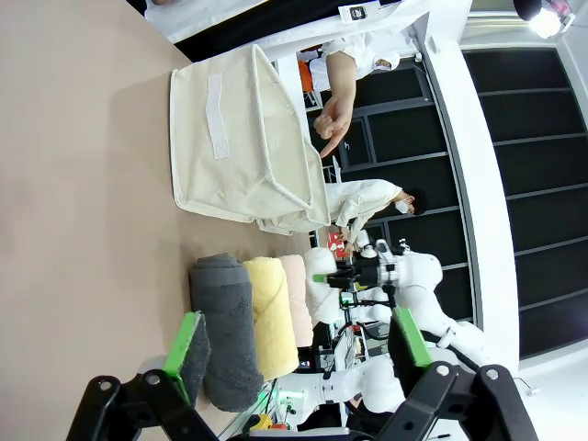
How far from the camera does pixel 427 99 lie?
4220 mm

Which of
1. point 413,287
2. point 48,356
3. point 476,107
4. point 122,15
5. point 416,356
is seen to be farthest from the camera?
point 476,107

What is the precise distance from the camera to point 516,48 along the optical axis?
12.214ft

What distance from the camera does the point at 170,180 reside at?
0.42 m

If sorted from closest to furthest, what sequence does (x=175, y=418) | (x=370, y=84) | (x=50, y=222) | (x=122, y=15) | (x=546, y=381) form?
1. (x=175, y=418)
2. (x=50, y=222)
3. (x=122, y=15)
4. (x=546, y=381)
5. (x=370, y=84)

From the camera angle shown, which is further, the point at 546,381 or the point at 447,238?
the point at 447,238

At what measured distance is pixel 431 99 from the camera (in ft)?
13.88

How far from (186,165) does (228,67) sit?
153 mm

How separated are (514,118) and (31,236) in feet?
16.71

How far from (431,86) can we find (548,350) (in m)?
4.22

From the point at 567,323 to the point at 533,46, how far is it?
4146mm

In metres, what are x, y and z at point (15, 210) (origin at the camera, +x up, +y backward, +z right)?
(0.011, -0.189, -0.210)

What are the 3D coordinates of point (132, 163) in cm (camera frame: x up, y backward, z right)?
(7.0, -34.5, -18.2)

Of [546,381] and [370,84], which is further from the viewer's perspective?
[370,84]

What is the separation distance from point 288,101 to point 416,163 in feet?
13.73

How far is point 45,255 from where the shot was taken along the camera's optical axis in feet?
0.70

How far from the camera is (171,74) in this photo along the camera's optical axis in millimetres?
447

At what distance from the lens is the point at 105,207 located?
0.964ft

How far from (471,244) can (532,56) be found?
10.295ft

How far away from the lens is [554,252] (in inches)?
142.47

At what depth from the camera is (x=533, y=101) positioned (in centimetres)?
367.3

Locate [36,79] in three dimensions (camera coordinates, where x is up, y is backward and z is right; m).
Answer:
(0.129, -0.208, -0.225)
